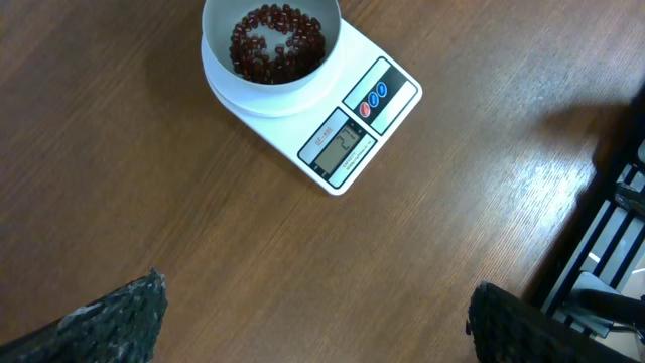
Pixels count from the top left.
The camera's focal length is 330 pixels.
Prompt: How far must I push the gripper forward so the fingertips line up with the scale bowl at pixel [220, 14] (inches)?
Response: 10.5

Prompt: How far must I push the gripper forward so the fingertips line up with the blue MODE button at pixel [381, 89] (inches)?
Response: 11.2

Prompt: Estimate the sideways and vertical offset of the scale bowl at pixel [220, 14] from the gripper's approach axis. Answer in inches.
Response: 3.7 to the left; 3.1 up

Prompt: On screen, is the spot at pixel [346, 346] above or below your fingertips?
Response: below

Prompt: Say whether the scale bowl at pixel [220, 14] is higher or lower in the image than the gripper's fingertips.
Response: higher

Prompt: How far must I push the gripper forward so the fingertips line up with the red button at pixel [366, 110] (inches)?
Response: 10.7

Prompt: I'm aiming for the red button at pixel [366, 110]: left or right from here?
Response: right

